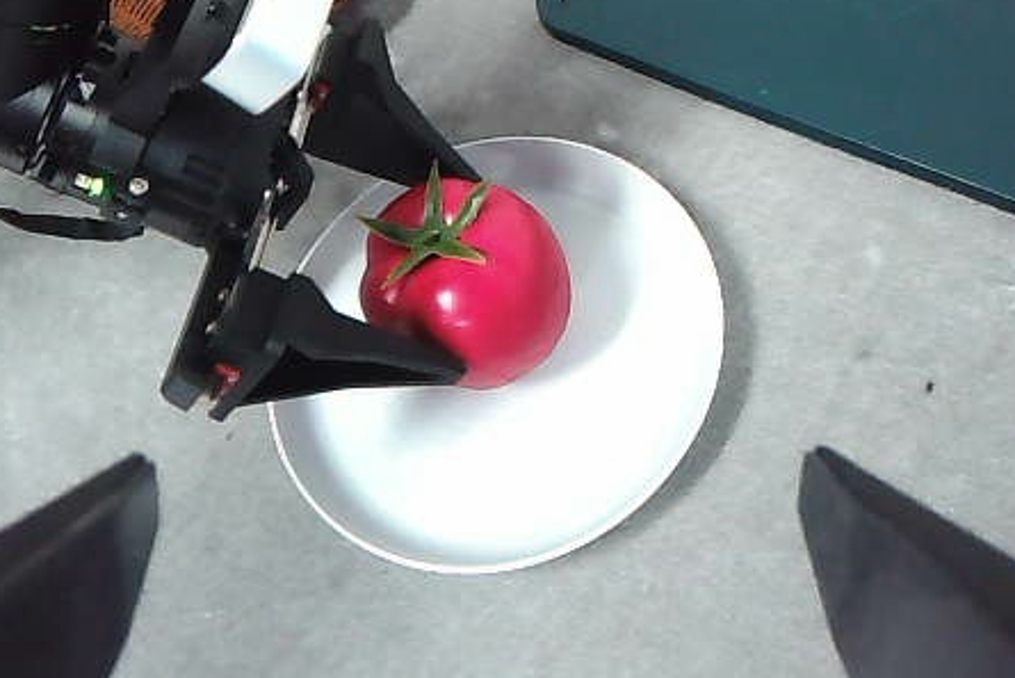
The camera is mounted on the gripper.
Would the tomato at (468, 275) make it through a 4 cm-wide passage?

no

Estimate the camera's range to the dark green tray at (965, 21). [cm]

42.9 cm

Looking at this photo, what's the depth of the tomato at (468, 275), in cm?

35.9 cm

